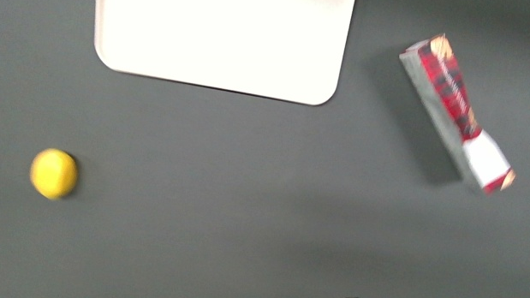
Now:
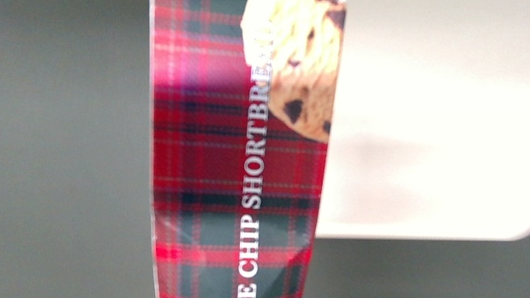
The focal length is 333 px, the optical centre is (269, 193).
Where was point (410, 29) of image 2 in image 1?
out of view
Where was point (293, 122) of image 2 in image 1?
out of view
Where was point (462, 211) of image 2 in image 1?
[298, 81]
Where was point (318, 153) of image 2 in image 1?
moved
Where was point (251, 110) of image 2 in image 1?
out of view
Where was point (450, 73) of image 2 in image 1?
out of view
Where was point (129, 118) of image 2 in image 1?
out of view
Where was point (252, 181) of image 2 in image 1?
out of view
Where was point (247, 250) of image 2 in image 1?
out of view
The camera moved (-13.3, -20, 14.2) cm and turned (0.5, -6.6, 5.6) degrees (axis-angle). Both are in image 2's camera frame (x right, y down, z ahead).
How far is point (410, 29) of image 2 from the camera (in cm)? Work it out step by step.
In image 1: out of view, so can't triangulate
Estimated depth ≈ 34.6 cm
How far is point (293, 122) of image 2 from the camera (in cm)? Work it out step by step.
In image 1: out of view, so can't triangulate
Estimated depth ≈ 7.7 cm
